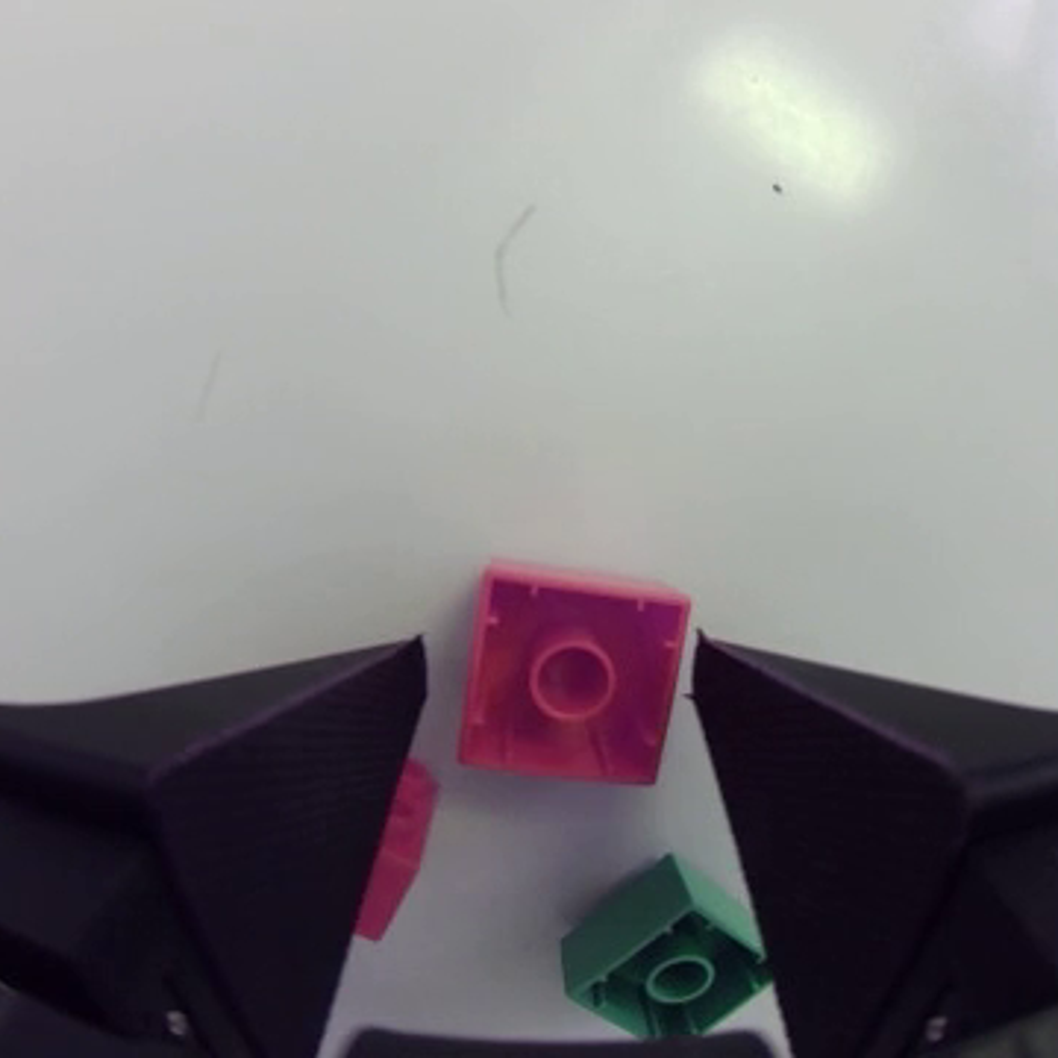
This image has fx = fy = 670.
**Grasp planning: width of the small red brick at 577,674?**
3.3 centimetres

